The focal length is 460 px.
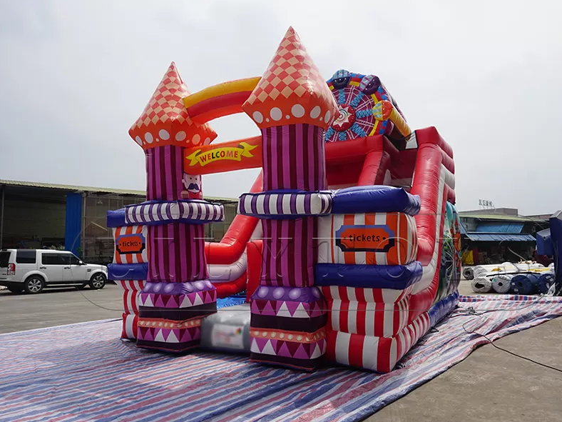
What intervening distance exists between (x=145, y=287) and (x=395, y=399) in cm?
279

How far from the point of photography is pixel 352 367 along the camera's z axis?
391cm

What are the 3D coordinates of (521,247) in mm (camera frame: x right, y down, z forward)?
(5457, 823, 10416)

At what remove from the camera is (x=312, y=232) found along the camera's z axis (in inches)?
159

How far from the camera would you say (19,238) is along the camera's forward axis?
16757 mm

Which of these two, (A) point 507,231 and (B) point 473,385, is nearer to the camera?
(B) point 473,385

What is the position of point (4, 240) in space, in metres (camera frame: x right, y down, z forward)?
(-9.90, 1.07, 16.67)

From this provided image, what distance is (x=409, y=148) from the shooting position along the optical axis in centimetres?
624

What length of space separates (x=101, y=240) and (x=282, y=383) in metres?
10.3

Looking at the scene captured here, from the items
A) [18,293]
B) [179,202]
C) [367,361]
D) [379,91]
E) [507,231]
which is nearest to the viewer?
[367,361]

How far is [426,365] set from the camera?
406 centimetres

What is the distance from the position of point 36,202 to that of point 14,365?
1371 centimetres

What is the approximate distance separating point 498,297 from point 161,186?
6.80 meters

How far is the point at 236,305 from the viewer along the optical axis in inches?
238

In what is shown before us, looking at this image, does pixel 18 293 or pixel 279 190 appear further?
pixel 18 293

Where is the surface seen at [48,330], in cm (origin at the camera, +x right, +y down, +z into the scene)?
(-311, 160, 621)

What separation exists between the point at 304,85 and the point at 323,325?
209 cm

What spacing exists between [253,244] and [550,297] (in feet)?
20.0

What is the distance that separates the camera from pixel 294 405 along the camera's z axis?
3.12 m

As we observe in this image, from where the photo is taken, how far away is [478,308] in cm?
748

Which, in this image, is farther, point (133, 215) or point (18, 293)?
point (18, 293)

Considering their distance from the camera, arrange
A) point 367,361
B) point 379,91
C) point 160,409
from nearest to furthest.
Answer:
point 160,409 → point 367,361 → point 379,91

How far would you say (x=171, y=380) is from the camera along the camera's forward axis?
12.2 ft
